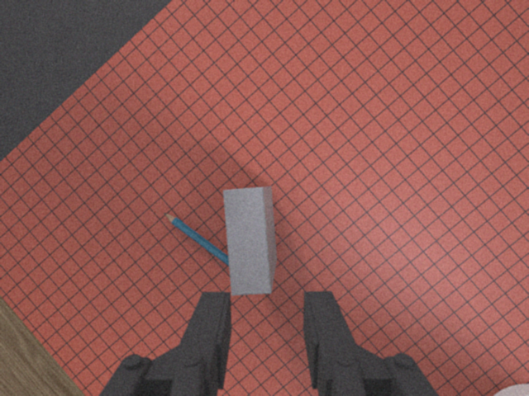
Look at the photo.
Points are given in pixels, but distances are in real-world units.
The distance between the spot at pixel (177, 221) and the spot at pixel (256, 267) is 0.140 metres.
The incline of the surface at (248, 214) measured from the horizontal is 0°.
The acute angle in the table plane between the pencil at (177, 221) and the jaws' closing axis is 37°.
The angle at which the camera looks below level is 86°.
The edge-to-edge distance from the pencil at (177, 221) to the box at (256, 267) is 0.008 metres.
